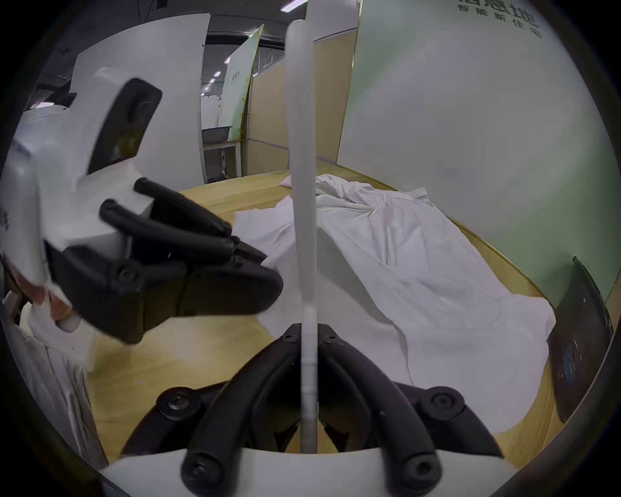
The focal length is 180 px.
Prompt: So how far away from us is the shirt @ (x=402, y=251) in this picture?
Response: Looks like 27.1 centimeters.

Prompt: For this image, determine the depth of the spot at (x=428, y=178).
Response: I'd say 44.9 centimeters.

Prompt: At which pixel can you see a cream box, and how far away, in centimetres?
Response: I can't spot any cream box.

